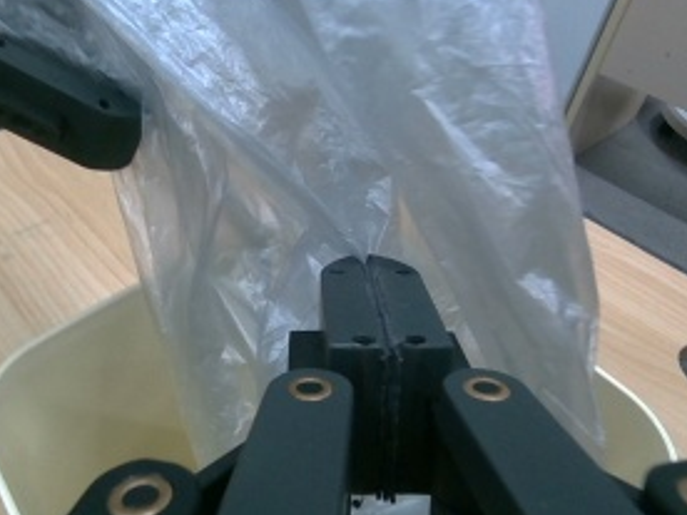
The depth at the point at (436, 250) is 4.9 in.
The point at (155, 53) is at a depth of 4.4 in.
Looking through the camera, the point at (58, 148) is about 5.4 in away.
The actual distance between the point at (645, 8) and the point at (155, 53) is close to 58.5 in.
The straight-line distance between the point at (222, 217) and the point at (58, 148) is 2.0 in.
Measured point to point, the point at (436, 250) and the point at (63, 347) are 4.7 in apart.
Along the camera's viewing axis, the point at (63, 347) is 6.5 in out.
Between the point at (222, 217) and the point at (476, 429), the greater distance from the camera belongs to the point at (222, 217).
